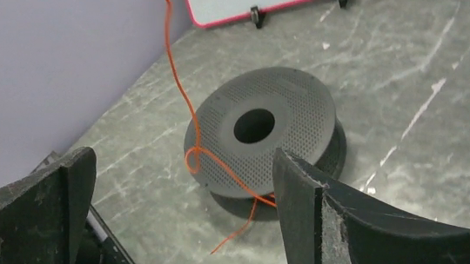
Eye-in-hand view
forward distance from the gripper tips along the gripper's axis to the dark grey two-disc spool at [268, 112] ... 229 millimeters.
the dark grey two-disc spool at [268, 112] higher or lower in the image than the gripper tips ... Higher.
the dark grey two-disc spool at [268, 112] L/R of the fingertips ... Right.
